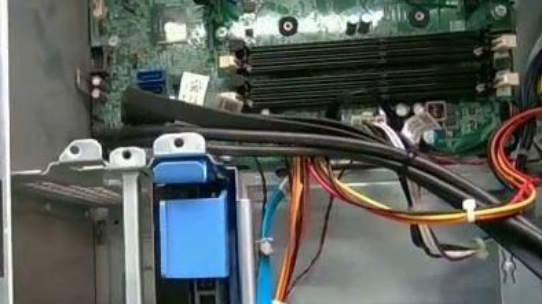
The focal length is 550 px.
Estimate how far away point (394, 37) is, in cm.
30.6
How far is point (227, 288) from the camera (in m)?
0.186
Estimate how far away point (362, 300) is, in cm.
32.6
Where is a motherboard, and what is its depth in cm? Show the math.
Position in the image: (242, 0)
Opposite edges: (90, 12), (514, 23)
Apparent size = √((514 − 90)² + (23 − 12)²) = 424 px
Actual size ≈ 24.7 cm
Distance from the camera = focal length × actual size ÷ apparent size = 550 × 24.7 ÷ 424 = 32.0 cm
